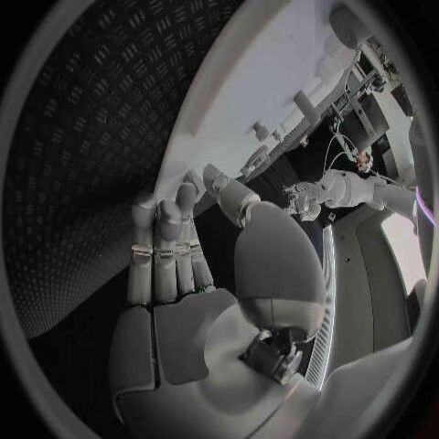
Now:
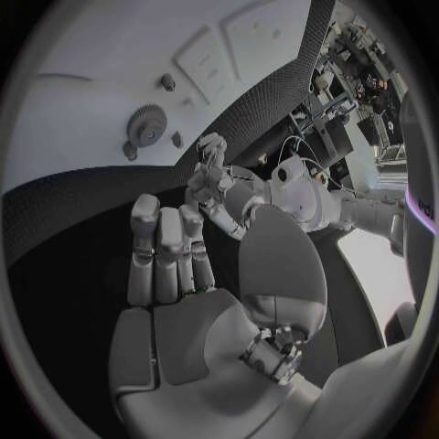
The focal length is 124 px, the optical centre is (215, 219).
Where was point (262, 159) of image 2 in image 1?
[303, 141]
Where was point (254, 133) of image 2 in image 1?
[302, 131]
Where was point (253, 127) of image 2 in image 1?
[302, 129]
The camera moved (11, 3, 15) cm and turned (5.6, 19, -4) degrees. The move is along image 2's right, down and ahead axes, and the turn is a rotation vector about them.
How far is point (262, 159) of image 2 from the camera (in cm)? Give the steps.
Match in image 1: (303, 141)
Lens distortion: too large to triangulate
Estimated depth ≈ 151.9 cm
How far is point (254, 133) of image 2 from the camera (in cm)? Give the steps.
Match in image 1: (302, 131)
Lens distortion: too large to triangulate
Estimated depth ≈ 50.5 cm
